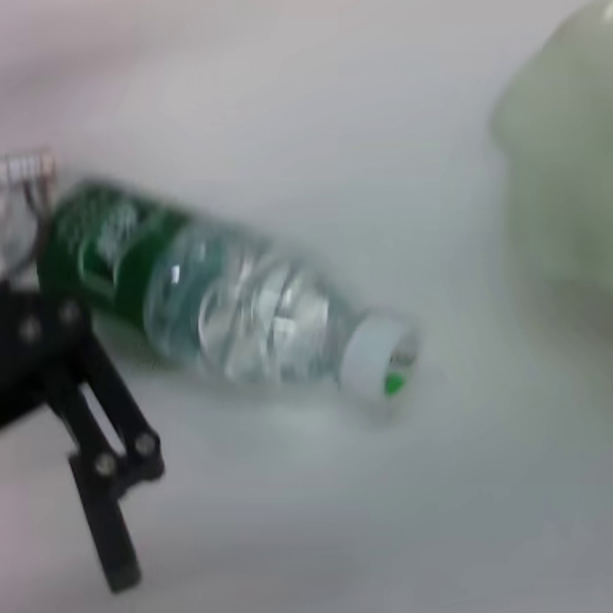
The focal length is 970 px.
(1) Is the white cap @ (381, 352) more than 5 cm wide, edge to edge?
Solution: no
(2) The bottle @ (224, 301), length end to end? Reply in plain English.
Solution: Around 18.2 cm long.
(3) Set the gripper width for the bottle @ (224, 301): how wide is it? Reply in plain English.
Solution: Roughly 5.6 cm.
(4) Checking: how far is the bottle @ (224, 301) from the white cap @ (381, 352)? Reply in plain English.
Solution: I get 6.3 cm.
